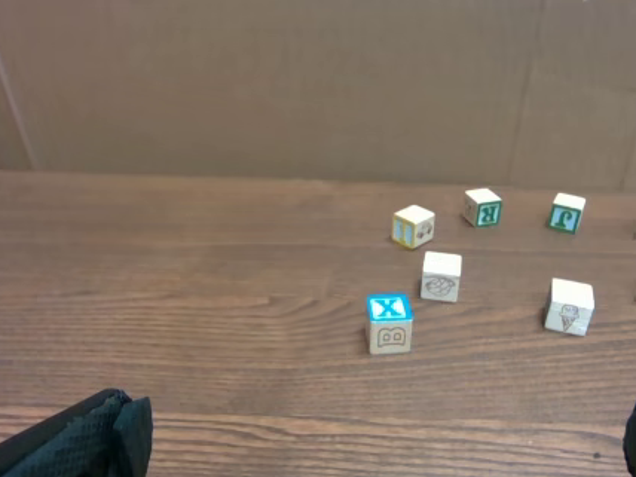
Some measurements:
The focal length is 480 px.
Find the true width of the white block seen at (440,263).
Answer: I'd put it at 3.1 cm.
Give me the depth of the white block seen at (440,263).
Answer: Roughly 39.8 cm.
